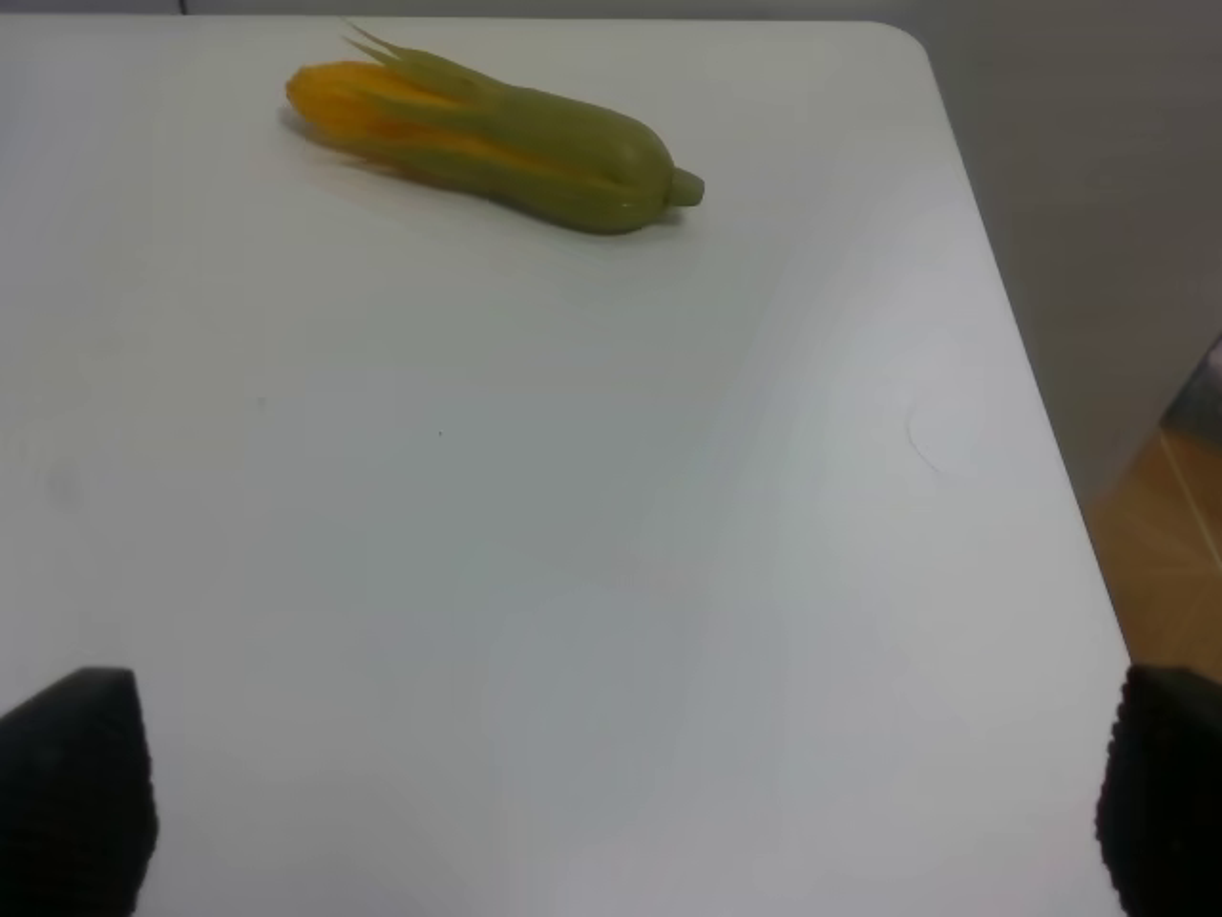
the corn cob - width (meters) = 0.050
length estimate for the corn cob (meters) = 0.194
